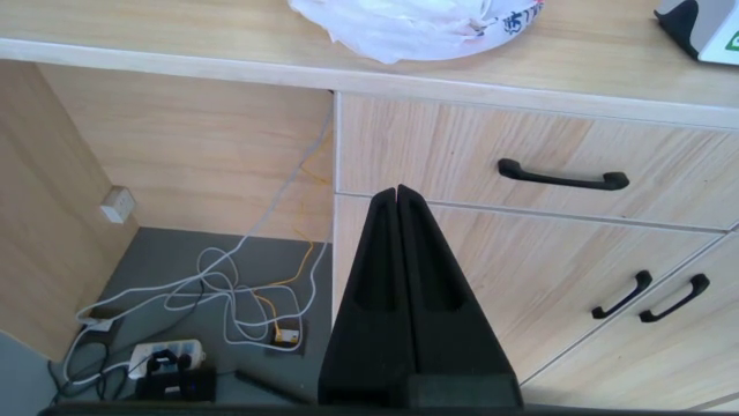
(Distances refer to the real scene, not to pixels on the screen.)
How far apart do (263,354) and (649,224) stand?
0.959m

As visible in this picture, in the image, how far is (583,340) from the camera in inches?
25.72

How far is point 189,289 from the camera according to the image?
1141 millimetres

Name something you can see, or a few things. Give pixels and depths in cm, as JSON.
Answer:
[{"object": "power strip", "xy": [173, 361], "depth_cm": 98.6}]

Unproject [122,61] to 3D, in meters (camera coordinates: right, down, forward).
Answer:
(-0.196, -0.123, 0.301)

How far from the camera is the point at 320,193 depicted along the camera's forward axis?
1093 mm

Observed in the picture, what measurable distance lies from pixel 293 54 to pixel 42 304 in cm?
101.8

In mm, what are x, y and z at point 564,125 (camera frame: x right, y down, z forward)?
(162, -76, 318)

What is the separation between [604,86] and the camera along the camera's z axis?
12.29 inches

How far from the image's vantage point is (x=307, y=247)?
1.273m

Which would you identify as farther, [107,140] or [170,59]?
[107,140]

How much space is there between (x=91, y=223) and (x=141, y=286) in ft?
0.736

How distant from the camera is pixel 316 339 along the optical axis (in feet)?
3.611

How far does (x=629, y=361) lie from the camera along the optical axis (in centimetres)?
70.8

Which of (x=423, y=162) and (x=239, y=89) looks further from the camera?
(x=239, y=89)

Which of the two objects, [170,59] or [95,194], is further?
[95,194]

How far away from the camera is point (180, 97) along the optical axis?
874 mm

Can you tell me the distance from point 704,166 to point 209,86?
86.8cm
